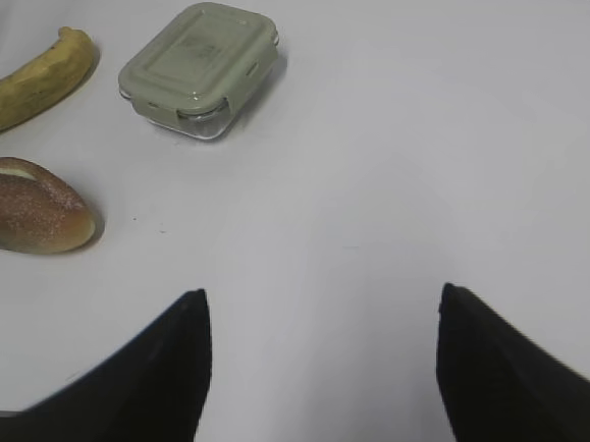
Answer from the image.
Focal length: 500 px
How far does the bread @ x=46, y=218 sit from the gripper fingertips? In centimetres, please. 31.3 cm
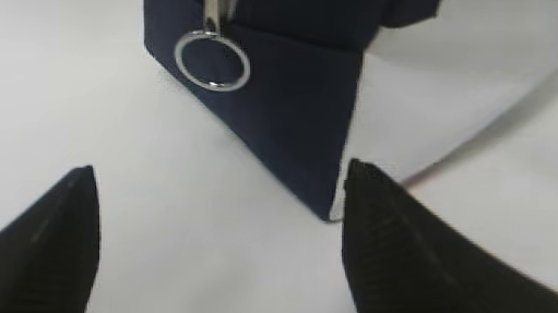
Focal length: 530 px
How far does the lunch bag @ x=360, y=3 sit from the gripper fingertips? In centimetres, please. 8.3 cm
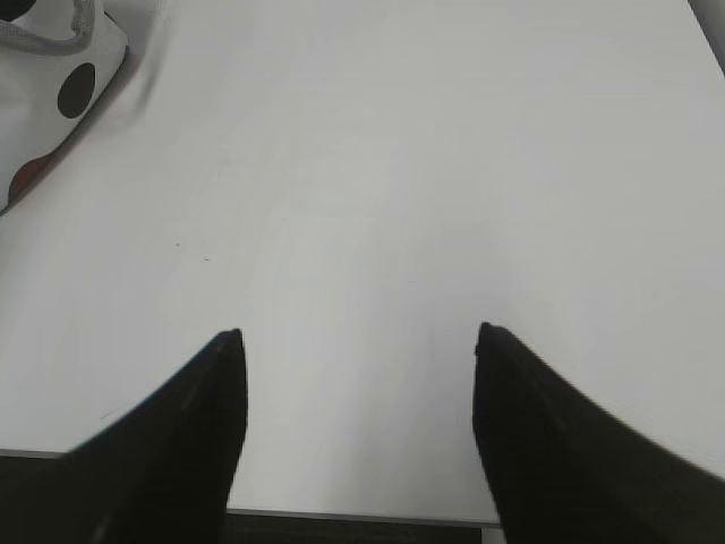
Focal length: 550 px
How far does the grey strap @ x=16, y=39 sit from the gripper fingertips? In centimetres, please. 38.3 cm
